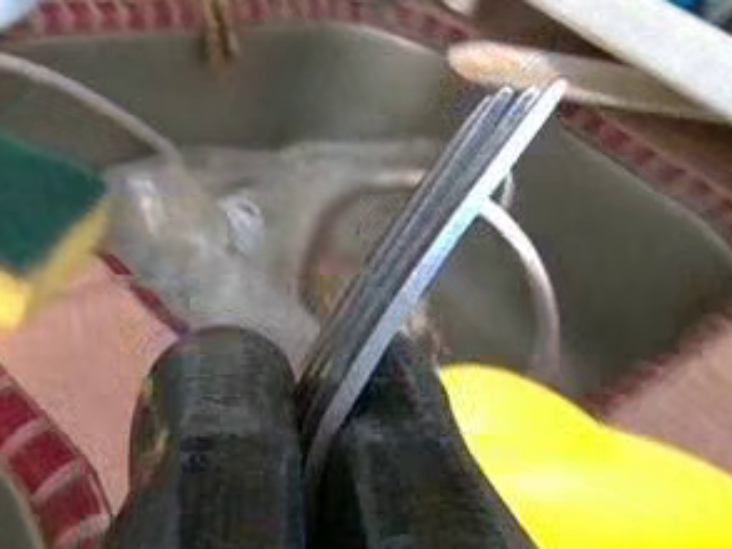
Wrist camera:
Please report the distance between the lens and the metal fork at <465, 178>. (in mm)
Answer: Measured from the camera, the metal fork at <465, 178> is 86 mm away.
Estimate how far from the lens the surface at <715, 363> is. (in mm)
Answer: The camera sees the surface at <715, 363> at a depth of 473 mm.
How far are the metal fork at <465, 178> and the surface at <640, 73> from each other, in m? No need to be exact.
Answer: The vector from the metal fork at <465, 178> to the surface at <640, 73> has a length of 0.66 m.
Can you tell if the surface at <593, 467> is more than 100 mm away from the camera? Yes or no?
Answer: Yes
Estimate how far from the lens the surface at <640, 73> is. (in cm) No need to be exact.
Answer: The estimated depth of the surface at <640, 73> from the camera is 71 cm.
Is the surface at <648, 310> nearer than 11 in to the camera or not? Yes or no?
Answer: No
